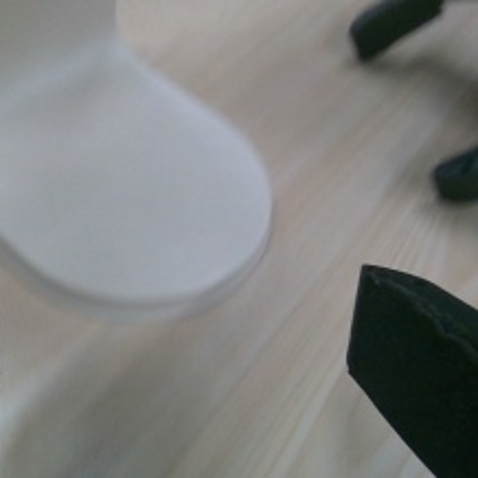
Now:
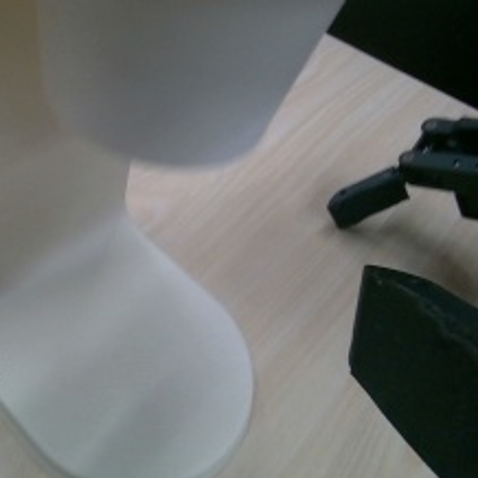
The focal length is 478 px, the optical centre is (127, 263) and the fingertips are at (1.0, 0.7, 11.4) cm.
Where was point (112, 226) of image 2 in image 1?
[104, 52]
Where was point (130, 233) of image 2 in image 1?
[127, 59]
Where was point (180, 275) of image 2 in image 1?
[187, 97]
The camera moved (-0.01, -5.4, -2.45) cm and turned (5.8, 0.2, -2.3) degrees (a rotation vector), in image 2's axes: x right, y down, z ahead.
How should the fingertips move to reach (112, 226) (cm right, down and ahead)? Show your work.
Match in image 1: (104, 52)
Lens distortion: small
Without the rotation = (104, 52) rotated by (-5.8, -0.2, 2.3) degrees = (110, 107)
Disparity in y = 107 − 226 = -119 px
Pixels from centre = 107 − 263 = -156 px
Depth = (focal length × move down − pixels from centre × move ahead) ÷ disparity = (478 × (-5.4) − (-156) × (-2.45)) ÷ (-119) = (-2581.2 − 382.2) ÷ (-119) = -2963.4 ÷ (-119) = 24.9 cm
Right of the camera = (x − centre x) × depth ÷ focal length = (112 − 127) × 24.9 ÷ 478 = -0.8 cm
Down from the camera = (y − centre y) × depth ÷ focal length = (226 − 263) × 24.9 ÷ 478 = -1.9 cm
Offset = (right, down, depth) − fingertips = (-0.8, -1.9, 24.9) − (1.0, 0.7, 11.4) = (-1.8, -2.6, 13.5) cm
Between the fingers? no
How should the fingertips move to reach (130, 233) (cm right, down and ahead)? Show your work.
Match in image 1: (127, 59)
Lens distortion: small
Without the rotation = (127, 59) rotated by (-5.8, -0.2, 2.3) degrees = (132, 114)
Disparity in y = 114 − 233 = -119 px
Pixels from centre = 114 − 263 = -149 px
Depth = (focal length × move down − pixels from centre × move ahead) ÷ disparity = (478 × (-5.4) − (-149) × (-2.45)) ÷ (-119) = (-2581.2 − 365.05) ÷ (-119) = -2946.25 ÷ (-119) = 24.8 cm
Right of the camera = (x − centre x) × depth ÷ focal length = (130 − 127) × 24.8 ÷ 478 = 0.2 cm
Down from the camera = (y − centre y) × depth ÷ focal length = (233 − 263) × 24.8 ÷ 478 = -1.6 cm
Offset = (right, down, depth) − fingertips = (0.2, -1.6, 24.8) − (1.0, 0.7, 11.4) = (-0.8, -2.3, 13.4) cm
Between the fingers? no
